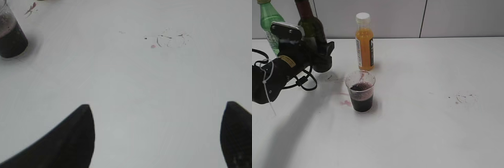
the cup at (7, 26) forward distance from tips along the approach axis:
0.31m.
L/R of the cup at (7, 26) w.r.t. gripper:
Left.
